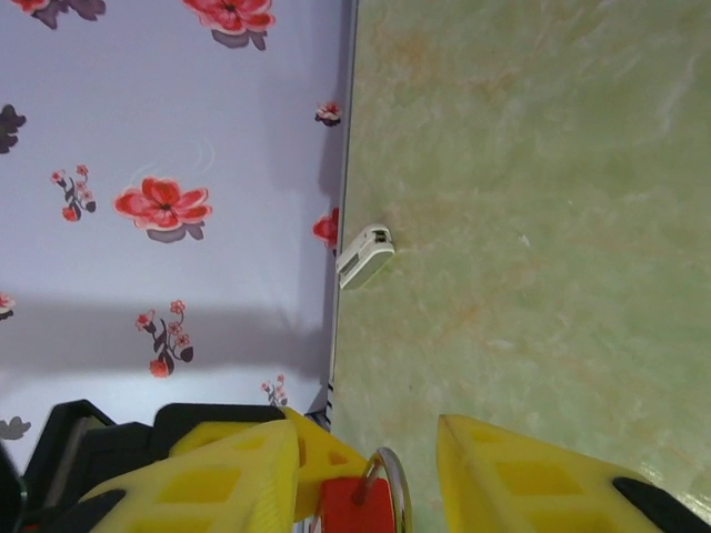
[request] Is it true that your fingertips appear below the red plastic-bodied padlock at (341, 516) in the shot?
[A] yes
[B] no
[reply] [B] no
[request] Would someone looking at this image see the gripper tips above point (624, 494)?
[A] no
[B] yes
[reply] [B] yes
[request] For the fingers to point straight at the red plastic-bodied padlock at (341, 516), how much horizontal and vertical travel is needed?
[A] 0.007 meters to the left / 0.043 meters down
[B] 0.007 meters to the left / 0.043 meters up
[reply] [A] 0.007 meters to the left / 0.043 meters down
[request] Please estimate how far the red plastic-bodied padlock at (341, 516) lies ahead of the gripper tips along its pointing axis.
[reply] 0.012 meters
